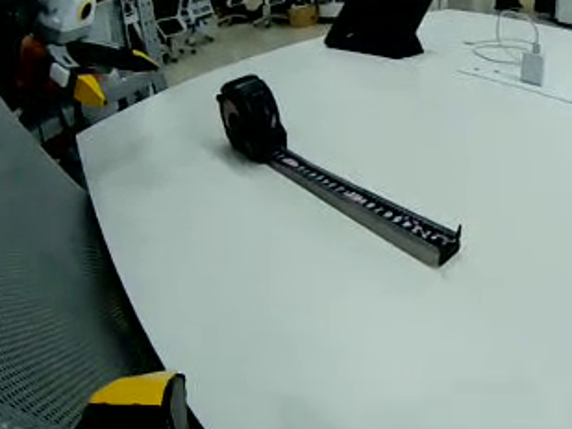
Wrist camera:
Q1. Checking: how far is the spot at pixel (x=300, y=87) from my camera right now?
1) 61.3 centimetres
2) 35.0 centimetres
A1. 1

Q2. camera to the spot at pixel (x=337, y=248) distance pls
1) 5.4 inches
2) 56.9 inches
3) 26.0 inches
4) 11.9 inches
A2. 4

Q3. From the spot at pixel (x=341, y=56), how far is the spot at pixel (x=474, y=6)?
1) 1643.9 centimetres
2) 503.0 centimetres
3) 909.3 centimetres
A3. 2

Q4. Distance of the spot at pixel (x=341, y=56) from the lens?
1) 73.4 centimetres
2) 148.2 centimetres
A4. 1

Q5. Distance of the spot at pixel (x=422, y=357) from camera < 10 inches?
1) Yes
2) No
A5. 1

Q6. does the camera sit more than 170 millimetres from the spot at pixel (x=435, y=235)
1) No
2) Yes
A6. 2

